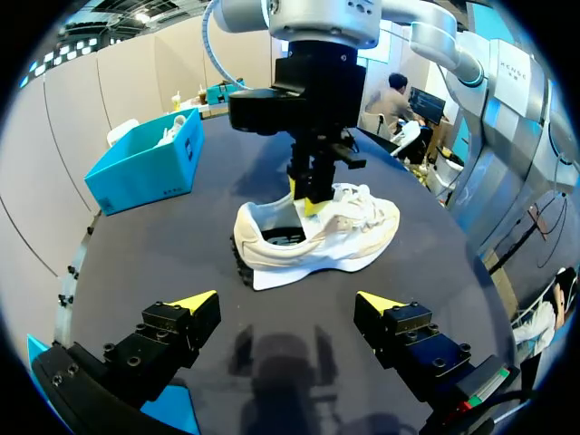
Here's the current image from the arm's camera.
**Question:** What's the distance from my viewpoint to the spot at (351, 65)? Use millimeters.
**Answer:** About 110 mm.

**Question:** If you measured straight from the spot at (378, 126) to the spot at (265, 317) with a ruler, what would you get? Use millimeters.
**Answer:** Best guess: 1985 mm.

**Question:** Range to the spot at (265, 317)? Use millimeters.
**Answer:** Somewhere near 241 mm.

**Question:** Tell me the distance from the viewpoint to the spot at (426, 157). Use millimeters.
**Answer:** About 2051 mm from the camera.

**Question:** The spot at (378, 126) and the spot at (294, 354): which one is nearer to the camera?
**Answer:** The spot at (294, 354) is nearer the lens.

